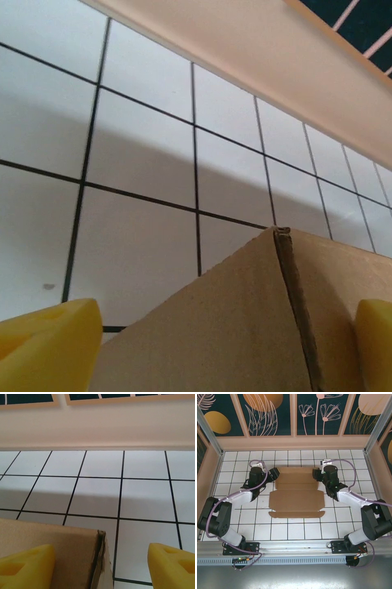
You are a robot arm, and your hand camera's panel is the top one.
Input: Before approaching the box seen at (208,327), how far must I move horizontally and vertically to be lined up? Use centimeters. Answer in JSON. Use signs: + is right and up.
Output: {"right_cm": -0.6, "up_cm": -1.7}
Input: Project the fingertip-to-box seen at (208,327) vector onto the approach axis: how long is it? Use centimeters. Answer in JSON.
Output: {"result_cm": 1.1}
